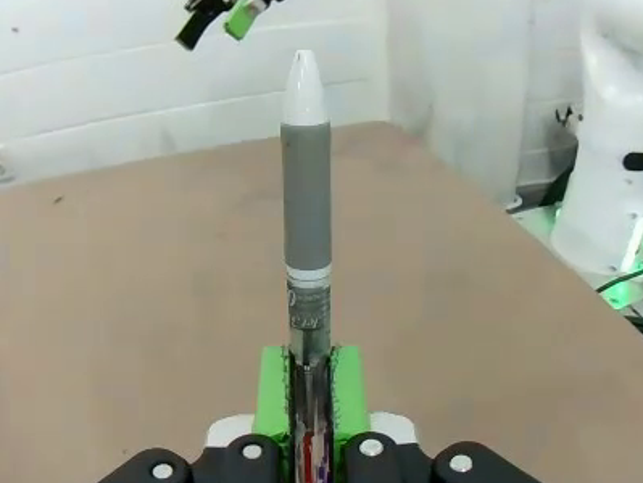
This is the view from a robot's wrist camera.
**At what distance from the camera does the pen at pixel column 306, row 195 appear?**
4.8 inches.

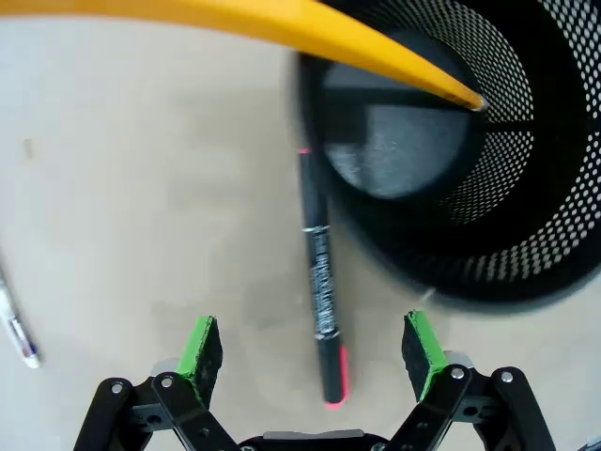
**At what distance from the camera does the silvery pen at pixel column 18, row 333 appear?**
6.8 inches.

